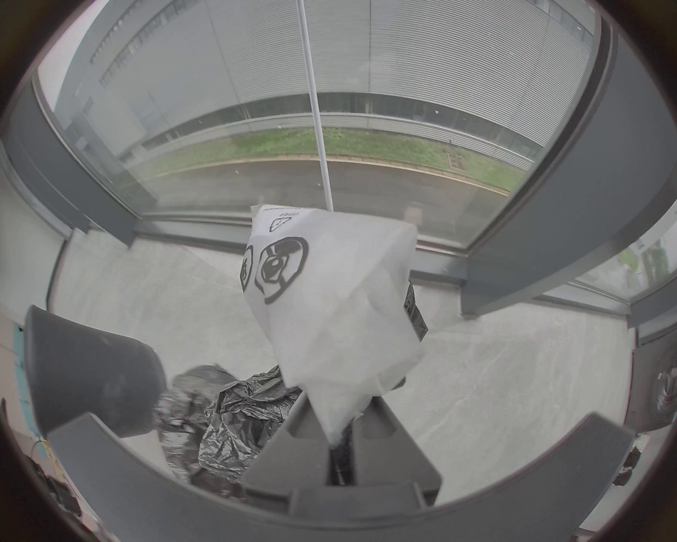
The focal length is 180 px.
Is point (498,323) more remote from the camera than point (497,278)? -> yes
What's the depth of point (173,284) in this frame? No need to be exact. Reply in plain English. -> Looks like 52 cm.
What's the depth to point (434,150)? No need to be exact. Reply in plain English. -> Estimated at 24 cm.
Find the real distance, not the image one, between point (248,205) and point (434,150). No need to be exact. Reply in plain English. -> My estimate is 47 cm.
